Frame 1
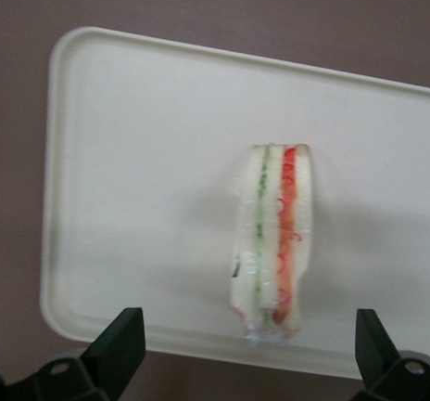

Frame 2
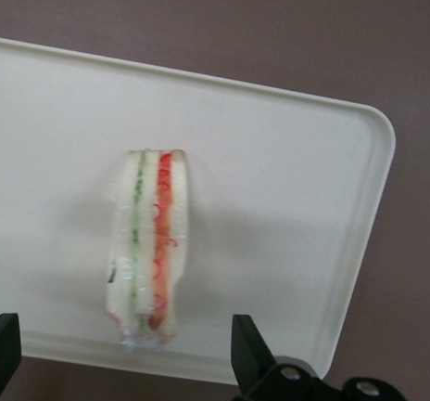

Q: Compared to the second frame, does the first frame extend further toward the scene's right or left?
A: left
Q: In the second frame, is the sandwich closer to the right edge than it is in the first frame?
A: no
